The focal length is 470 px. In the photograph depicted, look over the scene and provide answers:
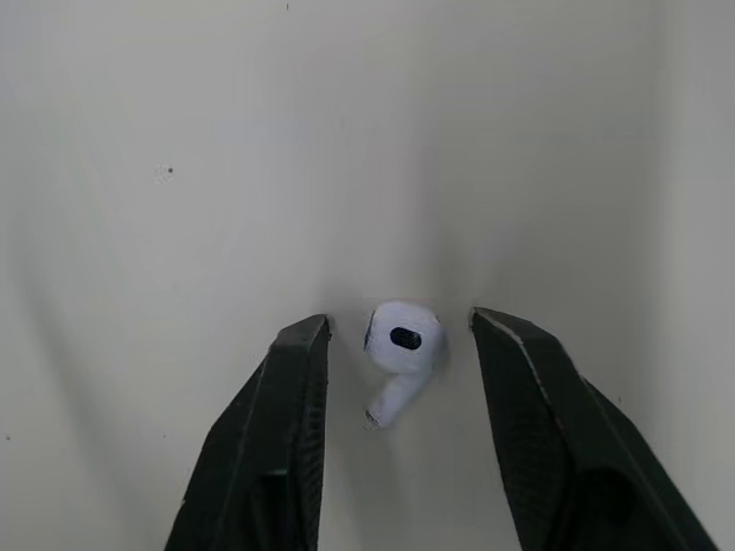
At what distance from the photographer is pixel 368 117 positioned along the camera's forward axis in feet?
0.306

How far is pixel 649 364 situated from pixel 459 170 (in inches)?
2.36

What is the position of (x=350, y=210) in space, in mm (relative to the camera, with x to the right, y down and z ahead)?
(-4, -14, 98)

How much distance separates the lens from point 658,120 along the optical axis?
0.301ft

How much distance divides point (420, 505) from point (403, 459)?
0.012 m

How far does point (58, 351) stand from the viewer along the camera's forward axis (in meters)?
0.109

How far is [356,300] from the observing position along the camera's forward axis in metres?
0.101

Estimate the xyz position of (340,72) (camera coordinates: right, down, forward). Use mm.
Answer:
(-5, -40, 91)

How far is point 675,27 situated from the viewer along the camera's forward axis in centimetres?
8.7

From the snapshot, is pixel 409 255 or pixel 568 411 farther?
pixel 409 255

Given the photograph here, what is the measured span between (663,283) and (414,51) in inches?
2.78

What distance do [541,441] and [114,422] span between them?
0.099m

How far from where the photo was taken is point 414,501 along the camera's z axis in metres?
0.106

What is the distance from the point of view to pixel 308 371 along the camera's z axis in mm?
74

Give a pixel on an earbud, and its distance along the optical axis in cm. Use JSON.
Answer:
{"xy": [398, 350], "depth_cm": 10.0}

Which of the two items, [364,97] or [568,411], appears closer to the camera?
[568,411]

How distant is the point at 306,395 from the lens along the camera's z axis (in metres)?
0.071

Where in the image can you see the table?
[125,172]
